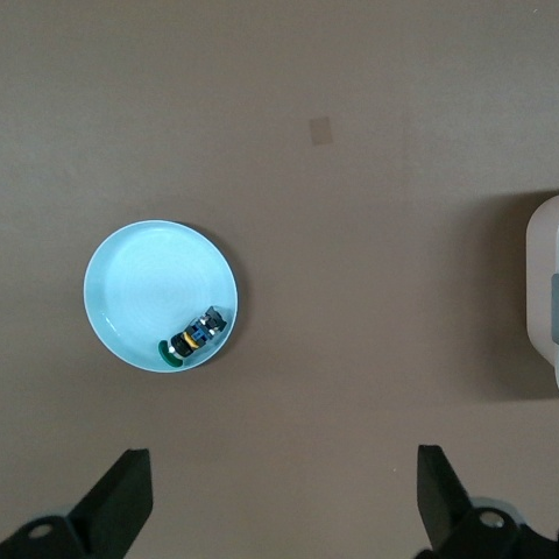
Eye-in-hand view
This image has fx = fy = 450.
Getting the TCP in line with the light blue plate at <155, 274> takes 185 millimetres to the left and 41 millimetres up.
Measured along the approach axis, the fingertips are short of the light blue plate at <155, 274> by 387 millimetres.
